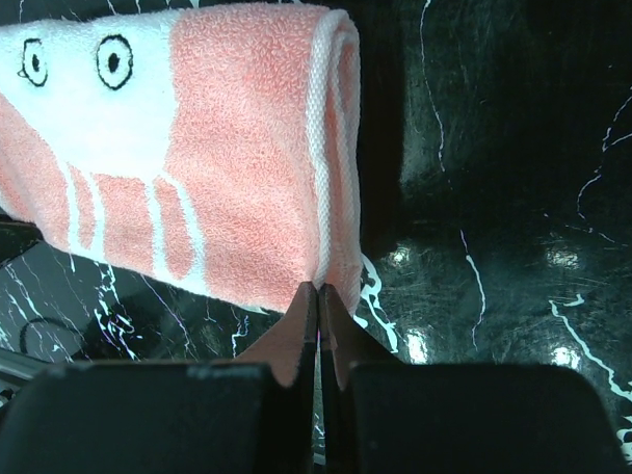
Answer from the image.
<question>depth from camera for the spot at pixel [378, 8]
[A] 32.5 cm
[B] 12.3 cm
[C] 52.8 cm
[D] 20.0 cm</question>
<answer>B</answer>
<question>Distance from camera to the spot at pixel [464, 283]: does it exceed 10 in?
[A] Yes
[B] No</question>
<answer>B</answer>
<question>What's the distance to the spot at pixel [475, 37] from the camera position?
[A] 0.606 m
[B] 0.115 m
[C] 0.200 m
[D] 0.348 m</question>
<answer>B</answer>
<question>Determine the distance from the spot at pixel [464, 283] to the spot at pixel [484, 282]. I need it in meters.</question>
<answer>0.008 m</answer>
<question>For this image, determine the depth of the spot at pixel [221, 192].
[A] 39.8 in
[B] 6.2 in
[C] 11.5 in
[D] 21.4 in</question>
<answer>B</answer>
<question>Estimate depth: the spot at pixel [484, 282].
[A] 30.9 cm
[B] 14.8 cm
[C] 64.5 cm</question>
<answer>B</answer>
